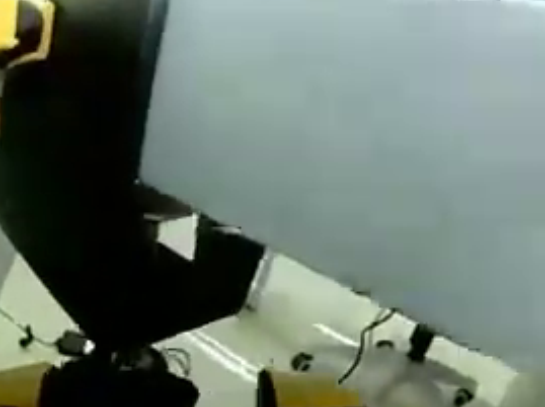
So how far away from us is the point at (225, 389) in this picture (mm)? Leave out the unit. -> 1054
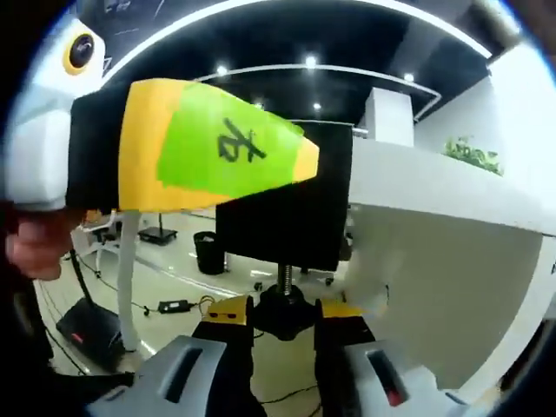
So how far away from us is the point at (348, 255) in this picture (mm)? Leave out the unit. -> 938
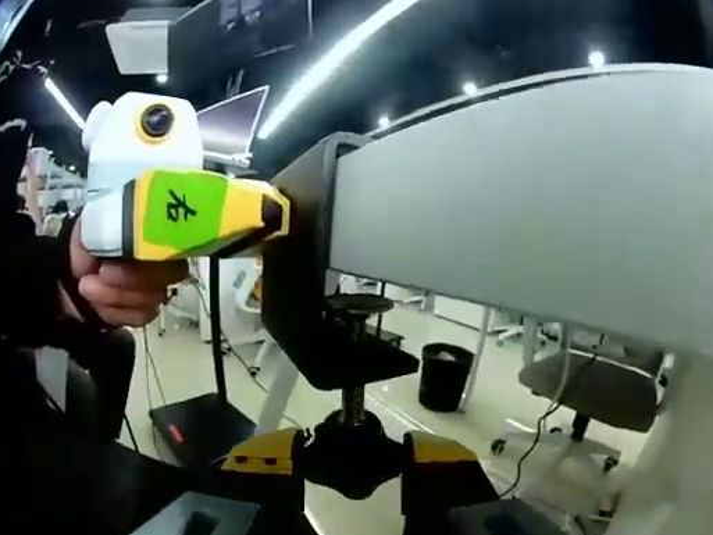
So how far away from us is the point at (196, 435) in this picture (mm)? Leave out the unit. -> 767
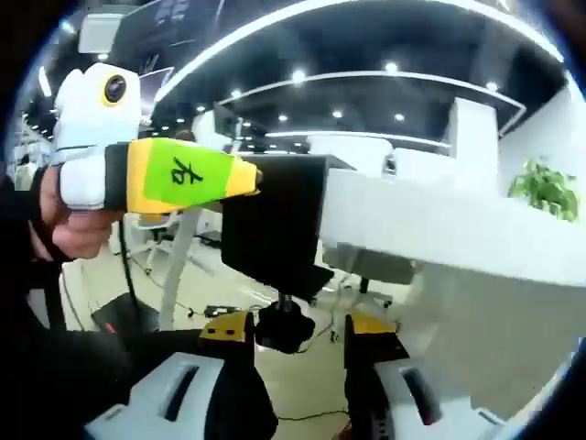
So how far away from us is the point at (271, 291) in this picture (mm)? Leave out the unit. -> 1295
